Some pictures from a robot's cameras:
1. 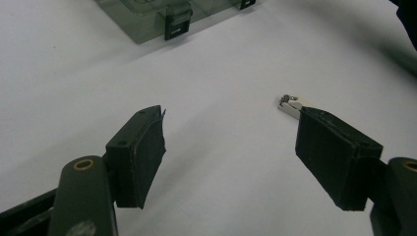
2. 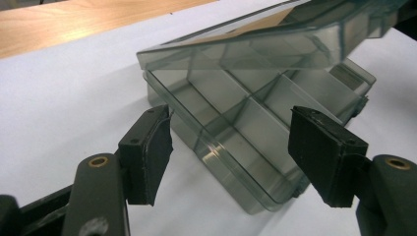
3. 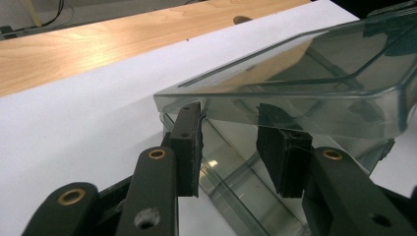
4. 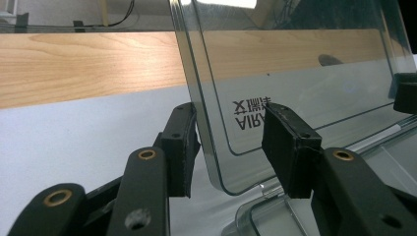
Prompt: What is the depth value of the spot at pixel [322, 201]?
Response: Estimated at 6.9 cm.

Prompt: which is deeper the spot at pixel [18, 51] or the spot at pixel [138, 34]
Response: Probably the spot at pixel [138, 34].

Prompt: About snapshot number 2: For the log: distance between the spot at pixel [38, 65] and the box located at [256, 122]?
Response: Around 19.5 cm.

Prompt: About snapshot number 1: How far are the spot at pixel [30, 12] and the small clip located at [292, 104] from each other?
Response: That's roughly 23.2 cm.

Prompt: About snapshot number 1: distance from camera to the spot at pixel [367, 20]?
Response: It's roughly 34.9 cm from the lens.

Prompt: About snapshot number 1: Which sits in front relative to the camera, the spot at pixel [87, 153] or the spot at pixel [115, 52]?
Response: Pretty sure it's the spot at pixel [87, 153].

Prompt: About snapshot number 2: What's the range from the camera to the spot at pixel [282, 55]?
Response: Somewhere near 8.1 cm.

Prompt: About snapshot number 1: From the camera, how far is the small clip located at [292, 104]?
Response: 18.8 cm.

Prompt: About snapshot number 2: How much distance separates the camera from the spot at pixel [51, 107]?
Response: About 16.6 cm.

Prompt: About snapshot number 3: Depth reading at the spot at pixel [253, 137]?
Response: Estimated at 20.0 cm.

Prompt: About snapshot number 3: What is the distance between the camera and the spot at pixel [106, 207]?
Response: Its depth is about 6.5 cm.

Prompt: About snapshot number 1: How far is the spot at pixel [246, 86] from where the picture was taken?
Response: I'd say 19.8 cm.

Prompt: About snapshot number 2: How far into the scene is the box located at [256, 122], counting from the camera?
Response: About 17.1 cm.

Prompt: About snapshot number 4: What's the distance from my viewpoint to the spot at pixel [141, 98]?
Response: 15.1 cm.

